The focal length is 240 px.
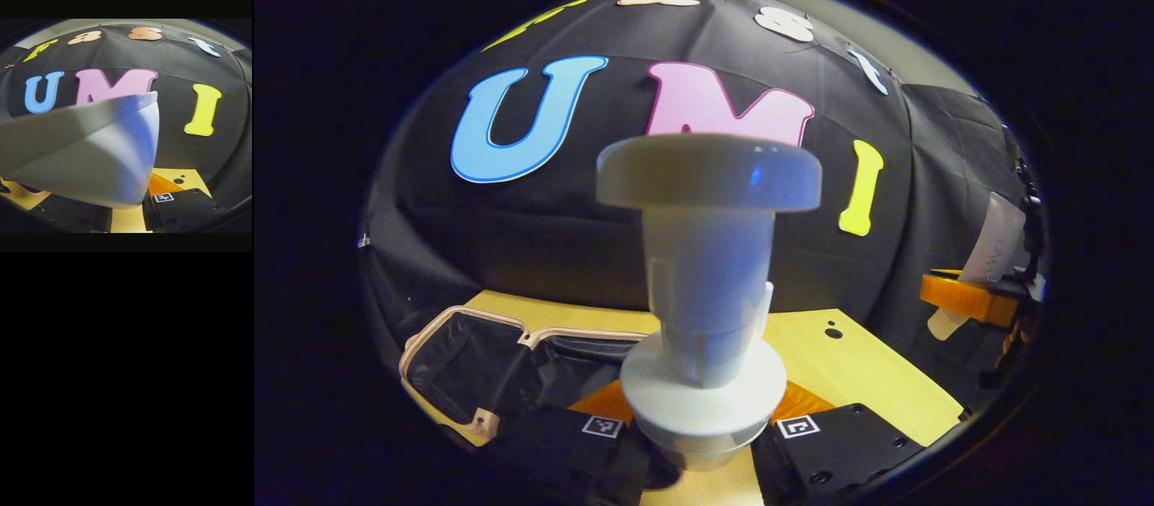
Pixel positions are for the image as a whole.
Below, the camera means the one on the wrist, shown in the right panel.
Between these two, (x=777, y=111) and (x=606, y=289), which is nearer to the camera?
(x=777, y=111)

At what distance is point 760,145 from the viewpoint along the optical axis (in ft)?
0.12

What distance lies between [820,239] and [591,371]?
1.967 feet

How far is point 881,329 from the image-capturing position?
0.73m

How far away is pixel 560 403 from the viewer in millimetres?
224

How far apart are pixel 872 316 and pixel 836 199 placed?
672mm

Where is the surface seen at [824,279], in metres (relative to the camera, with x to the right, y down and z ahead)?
(0.351, 0.087, 0.611)

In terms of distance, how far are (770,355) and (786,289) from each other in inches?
21.46

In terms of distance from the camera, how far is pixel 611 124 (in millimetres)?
314

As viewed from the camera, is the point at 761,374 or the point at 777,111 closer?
the point at 761,374

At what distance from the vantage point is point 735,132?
1.235 feet

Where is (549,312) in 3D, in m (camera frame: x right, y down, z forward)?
(-0.379, 0.163, 0.464)

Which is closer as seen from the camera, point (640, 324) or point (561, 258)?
point (561, 258)

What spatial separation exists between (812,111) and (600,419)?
24.41 inches

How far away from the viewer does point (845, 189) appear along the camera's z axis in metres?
0.50

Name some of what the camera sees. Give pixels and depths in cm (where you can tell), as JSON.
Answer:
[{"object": "suitcase", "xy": [457, 355]}, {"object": "light wooden table", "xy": [862, 362], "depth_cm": 43.5}, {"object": "white pump bottle", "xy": [704, 283], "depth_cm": 4.9}, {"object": "black cloth wall", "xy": [603, 247], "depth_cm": 41.8}]

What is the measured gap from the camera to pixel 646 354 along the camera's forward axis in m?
0.08

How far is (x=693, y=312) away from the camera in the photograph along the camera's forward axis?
52 mm
